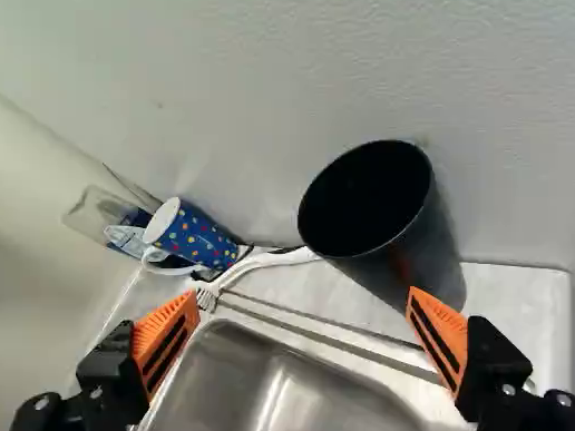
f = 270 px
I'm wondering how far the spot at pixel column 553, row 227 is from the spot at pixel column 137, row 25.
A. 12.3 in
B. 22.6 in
A.
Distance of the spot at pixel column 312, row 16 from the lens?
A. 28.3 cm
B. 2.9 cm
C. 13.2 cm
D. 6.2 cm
C.
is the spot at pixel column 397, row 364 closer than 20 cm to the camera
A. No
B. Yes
A.
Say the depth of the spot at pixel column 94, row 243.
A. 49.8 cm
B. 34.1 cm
A.
